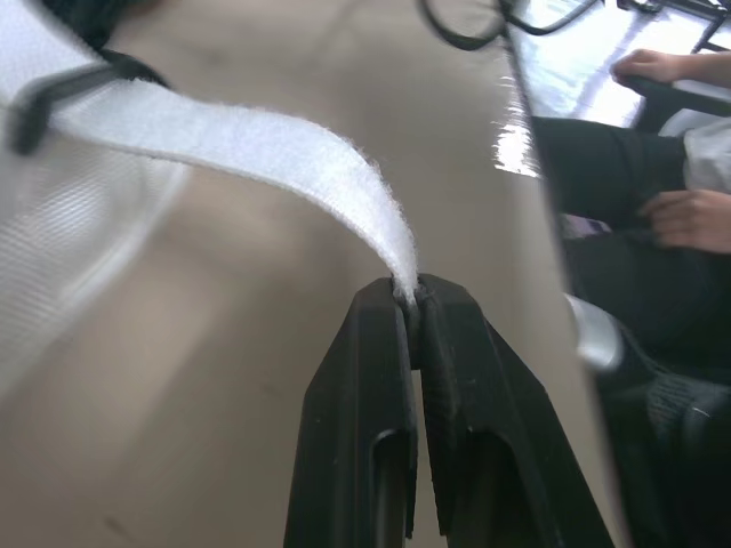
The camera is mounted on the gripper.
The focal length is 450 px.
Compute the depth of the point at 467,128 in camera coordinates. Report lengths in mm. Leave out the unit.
201
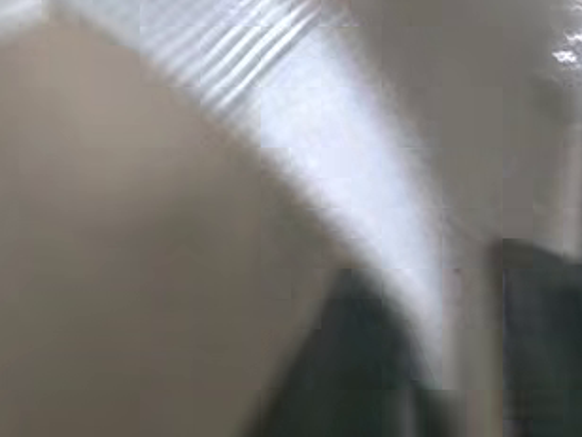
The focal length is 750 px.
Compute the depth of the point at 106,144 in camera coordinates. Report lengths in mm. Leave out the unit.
119
